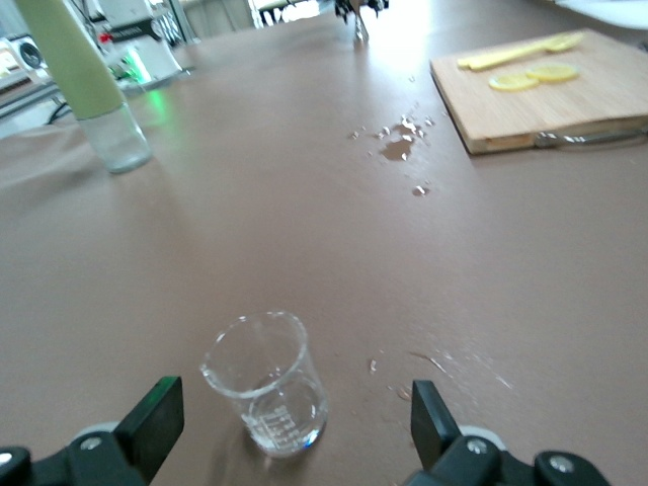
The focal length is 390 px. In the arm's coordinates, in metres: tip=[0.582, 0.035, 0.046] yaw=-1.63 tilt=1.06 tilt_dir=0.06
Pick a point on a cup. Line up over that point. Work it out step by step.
Cup: pixel (257, 363)
Where the gripper would land: (327, 445)
Offset right in the picture ≈ -0.041 m
Offset up in the picture ≈ 0.051 m
Picture right, in the arm's axes = (cos(yaw), sin(yaw)) = (cos(-1.63), sin(-1.63)) = (-0.059, -0.998)
Picture up, in the arm's axes = (-sin(yaw), cos(yaw)) = (0.998, -0.059)
Move = offset right × picture right + offset up × picture up = -0.041 × (-0.059, -0.998) + 0.051 × (0.998, -0.059) = (0.053, 0.038) m
Goal = tip + move = (0.582, 0.035) + (0.053, 0.038) = (0.635, 0.073) m
Distance to move = √(0.053² + 0.038²) = 0.065 m
Already lined up (within 0.02 m)? 0.065 ≥ 0.02, so no
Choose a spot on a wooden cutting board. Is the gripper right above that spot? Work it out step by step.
Wooden cutting board: pixel (605, 100)
Where the gripper would land: (327, 445)
Offset right in the picture ≈ 0.297 m
Offset up in the picture ≈ 0.304 m
Picture right, in the arm's axes = (cos(yaw), sin(yaw)) = (cos(-1.63), sin(-1.63)) = (-0.059, -0.998)
Picture up, in the arm's axes = (-sin(yaw), cos(yaw)) = (0.998, -0.059)
Move = offset right × picture right + offset up × picture up = 0.297 × (-0.059, -0.998) + 0.304 × (0.998, -0.059) = (0.286, -0.314) m
Goal = tip + move = (0.582, 0.035) + (0.286, -0.314) = (0.868, -0.279) m
Distance to move = √(0.286² + (-0.314)²) = 0.425 m
Lined up (within 0.02 m)? 0.425 ≥ 0.02, so no
